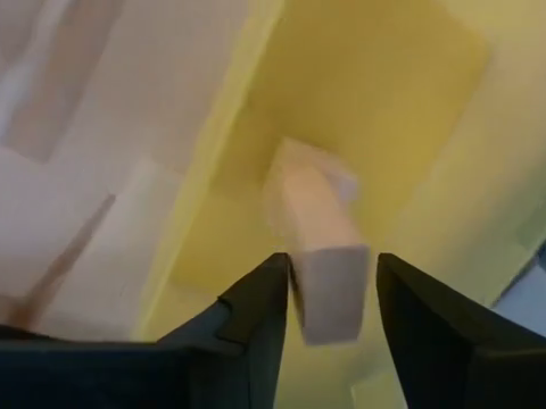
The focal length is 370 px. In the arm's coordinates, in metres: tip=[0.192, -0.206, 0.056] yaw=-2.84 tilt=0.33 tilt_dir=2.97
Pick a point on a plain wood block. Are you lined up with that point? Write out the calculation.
Plain wood block: pixel (320, 256)
Spot straight below the gripper: (280, 176)
Gap right in the image ≈ -0.010 m, ignoring height (the point only appears right of the landing spot because of the viewpoint)
Gap up in the image ≈ 0.016 m, ignoring height (the point only appears below the landing spot because of the viewpoint)
Image right, in the arm's axes = (cos(yaw), sin(yaw)) = (cos(-2.84), sin(-2.84)) = (-0.955, -0.297)
Image up, in the arm's axes = (-sin(yaw), cos(yaw)) = (0.297, -0.955)
Move = gap right · image right + gap up · image up = -0.010 · (-0.955, -0.297) + 0.016 · (0.297, -0.955) = (0.014, -0.012) m
New position = tip + move = (0.192, -0.206) + (0.014, -0.012) = (0.206, -0.218) m
Length of the move = √(0.014² + (-0.012)²) = 0.018 m
Lined up (within 0.02 m)? 0.018 < 0.02, so yes
